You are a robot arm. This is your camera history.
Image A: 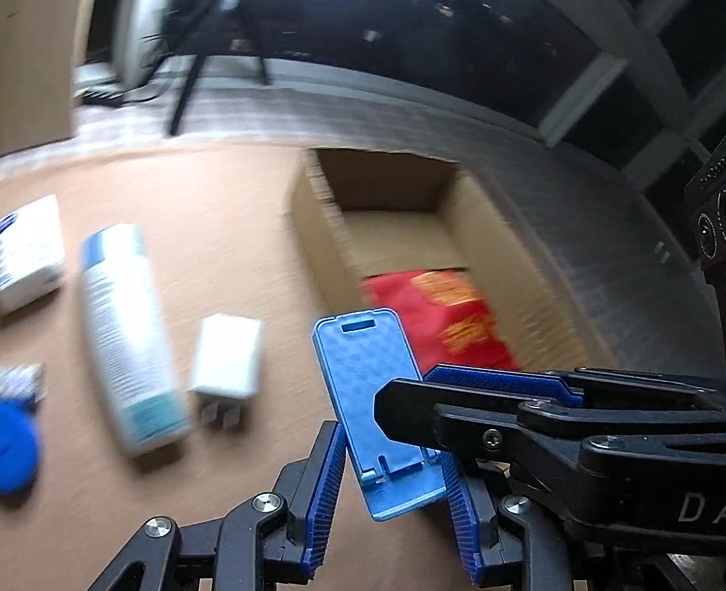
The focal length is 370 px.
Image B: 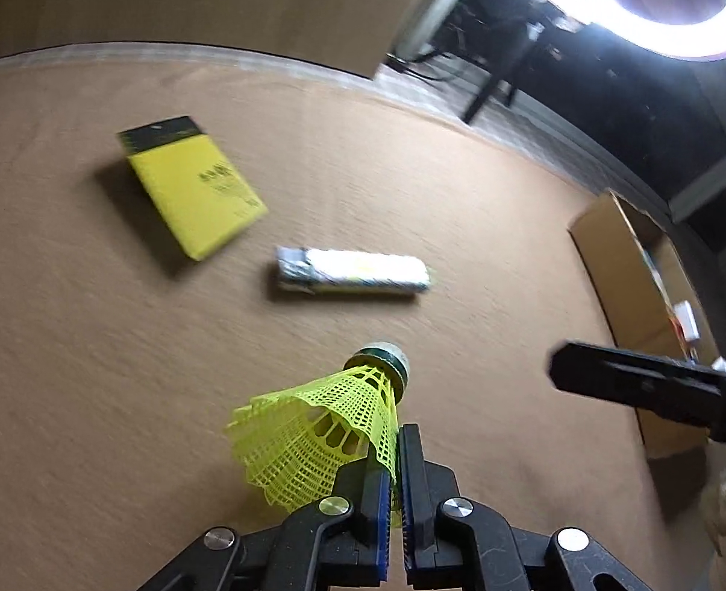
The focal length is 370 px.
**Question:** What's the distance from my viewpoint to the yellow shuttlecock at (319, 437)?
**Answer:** 0.113 metres

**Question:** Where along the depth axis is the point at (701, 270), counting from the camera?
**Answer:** 0.708 metres

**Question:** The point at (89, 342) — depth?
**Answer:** 0.123 metres

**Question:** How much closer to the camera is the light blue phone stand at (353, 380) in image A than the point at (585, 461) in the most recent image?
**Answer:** 0.062 metres

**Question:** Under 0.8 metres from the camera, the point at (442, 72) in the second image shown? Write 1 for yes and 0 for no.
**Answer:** 1

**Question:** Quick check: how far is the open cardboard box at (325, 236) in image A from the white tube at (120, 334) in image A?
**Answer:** 0.137 metres

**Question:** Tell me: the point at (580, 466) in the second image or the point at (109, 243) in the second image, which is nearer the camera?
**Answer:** the point at (109, 243) in the second image

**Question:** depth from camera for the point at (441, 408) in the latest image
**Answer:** 0.172 metres

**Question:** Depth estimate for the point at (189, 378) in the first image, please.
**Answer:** 0.194 metres

